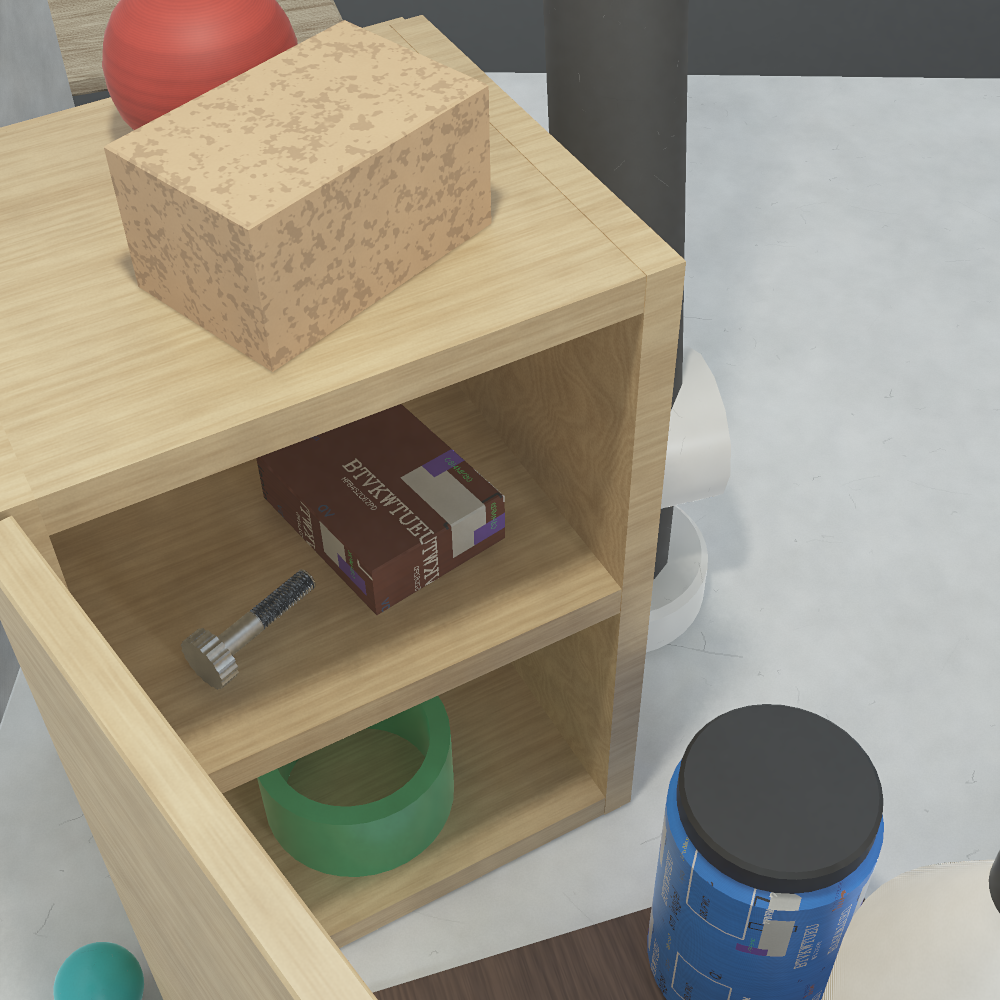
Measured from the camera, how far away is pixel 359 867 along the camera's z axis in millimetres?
675

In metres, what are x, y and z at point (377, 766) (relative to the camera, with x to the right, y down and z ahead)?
(-0.063, 0.137, 0.724)

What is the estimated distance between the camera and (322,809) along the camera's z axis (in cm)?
65.2

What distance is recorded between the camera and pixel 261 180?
41.7cm

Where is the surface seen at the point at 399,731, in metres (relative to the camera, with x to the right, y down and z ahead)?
(-0.052, 0.120, 0.733)

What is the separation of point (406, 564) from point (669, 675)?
25.8cm

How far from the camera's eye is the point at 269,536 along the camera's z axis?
2.015ft

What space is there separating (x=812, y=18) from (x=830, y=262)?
2001mm

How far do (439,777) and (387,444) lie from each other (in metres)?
0.17

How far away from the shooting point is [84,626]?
372 millimetres

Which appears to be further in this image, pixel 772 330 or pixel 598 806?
pixel 772 330

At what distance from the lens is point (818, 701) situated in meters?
0.77

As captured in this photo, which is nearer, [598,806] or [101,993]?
[101,993]

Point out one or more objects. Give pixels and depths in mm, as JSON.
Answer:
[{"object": "bolt", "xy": [222, 649], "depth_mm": 545}, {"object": "jar", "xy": [762, 856], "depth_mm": 538}]

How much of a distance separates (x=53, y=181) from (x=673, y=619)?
41.3cm

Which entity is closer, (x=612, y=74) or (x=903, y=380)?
(x=612, y=74)

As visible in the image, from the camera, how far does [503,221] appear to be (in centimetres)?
49.5

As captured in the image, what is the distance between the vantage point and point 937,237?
1060 mm
